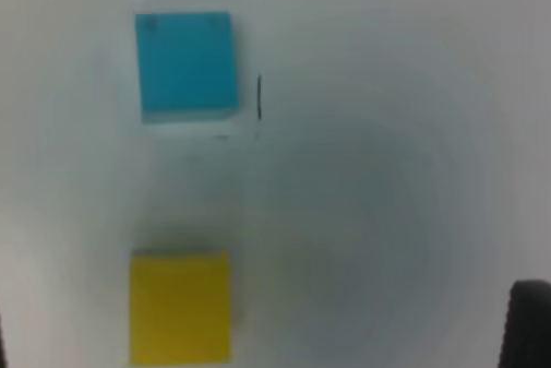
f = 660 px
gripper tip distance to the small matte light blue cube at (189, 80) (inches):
6.3
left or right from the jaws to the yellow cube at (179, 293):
left
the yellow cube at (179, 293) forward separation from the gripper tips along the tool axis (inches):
4.7
